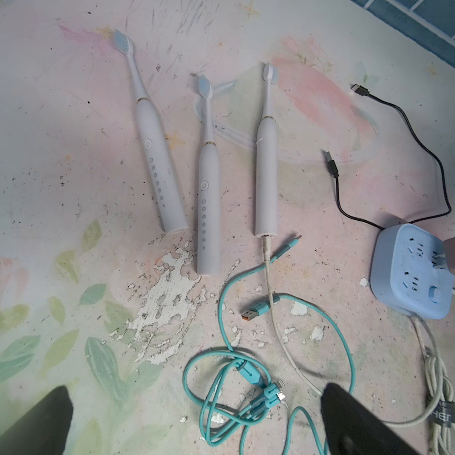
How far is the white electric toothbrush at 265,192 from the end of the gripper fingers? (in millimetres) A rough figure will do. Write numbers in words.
two hundred twenty-eight millimetres
